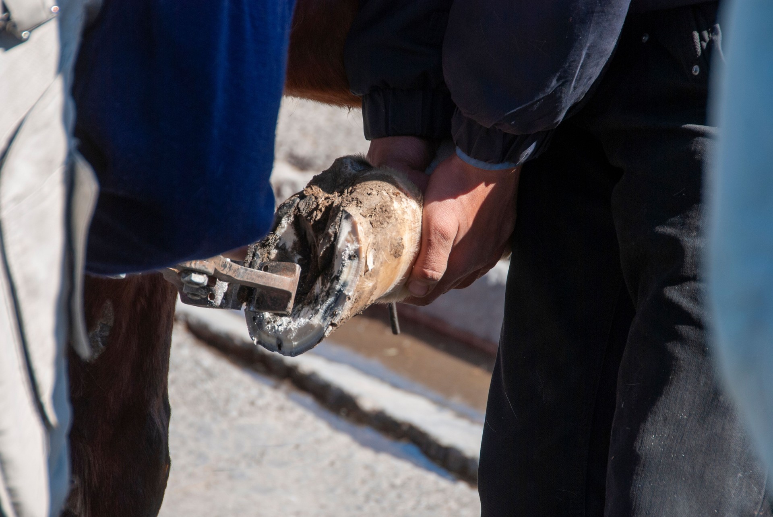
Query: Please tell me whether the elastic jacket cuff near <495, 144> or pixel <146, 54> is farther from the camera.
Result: elastic jacket cuff near <495, 144>
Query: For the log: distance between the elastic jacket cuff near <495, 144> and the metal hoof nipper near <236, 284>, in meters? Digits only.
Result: 0.248
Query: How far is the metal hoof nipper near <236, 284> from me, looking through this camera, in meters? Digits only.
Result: 0.947
